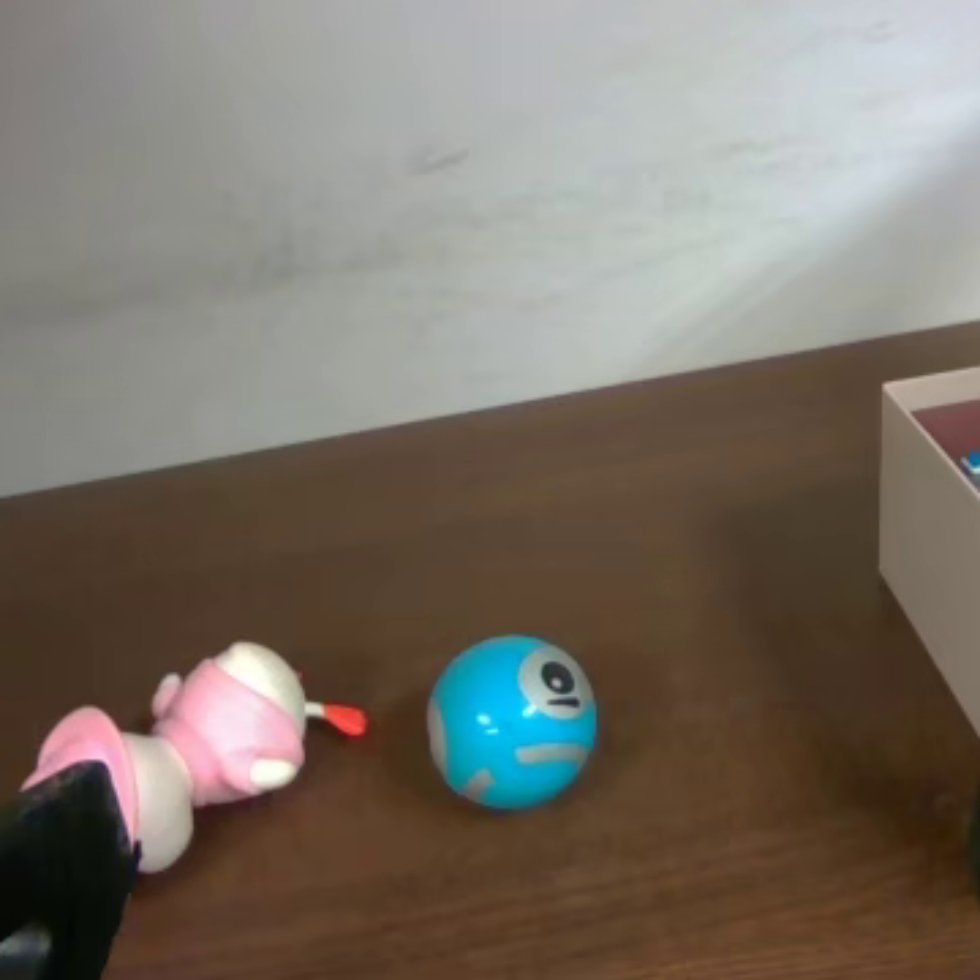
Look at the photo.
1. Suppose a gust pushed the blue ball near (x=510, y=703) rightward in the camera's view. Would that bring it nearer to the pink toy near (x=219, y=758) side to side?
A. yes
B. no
B. no
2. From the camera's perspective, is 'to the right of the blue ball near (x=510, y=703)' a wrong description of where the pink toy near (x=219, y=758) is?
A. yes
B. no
A. yes
